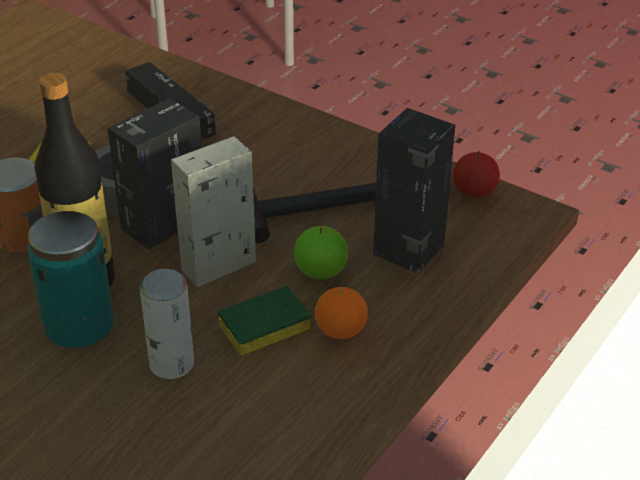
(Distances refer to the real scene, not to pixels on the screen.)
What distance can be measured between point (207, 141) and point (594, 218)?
151.5 cm

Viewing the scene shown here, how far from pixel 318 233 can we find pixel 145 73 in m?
0.510

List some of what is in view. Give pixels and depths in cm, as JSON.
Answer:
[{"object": "box", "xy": [163, 87], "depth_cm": 180.1}]

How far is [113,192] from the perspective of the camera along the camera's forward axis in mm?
1593

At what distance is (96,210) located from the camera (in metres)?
1.418

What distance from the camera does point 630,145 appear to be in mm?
3246

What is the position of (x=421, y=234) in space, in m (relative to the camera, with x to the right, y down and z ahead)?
(0.129, -0.007, 1.481)

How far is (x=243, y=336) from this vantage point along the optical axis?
139.7 cm

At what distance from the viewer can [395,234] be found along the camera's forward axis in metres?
1.507

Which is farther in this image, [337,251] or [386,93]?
[386,93]

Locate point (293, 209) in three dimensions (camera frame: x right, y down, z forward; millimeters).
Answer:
(-37, -42, 1606)

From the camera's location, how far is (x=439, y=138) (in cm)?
141.9

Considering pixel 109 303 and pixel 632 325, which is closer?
pixel 632 325

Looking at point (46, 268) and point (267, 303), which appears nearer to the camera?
point (46, 268)

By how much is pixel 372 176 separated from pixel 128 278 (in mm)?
397

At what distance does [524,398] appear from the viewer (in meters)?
2.505

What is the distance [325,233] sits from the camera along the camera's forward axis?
58.48 inches

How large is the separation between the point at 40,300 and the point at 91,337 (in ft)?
0.252
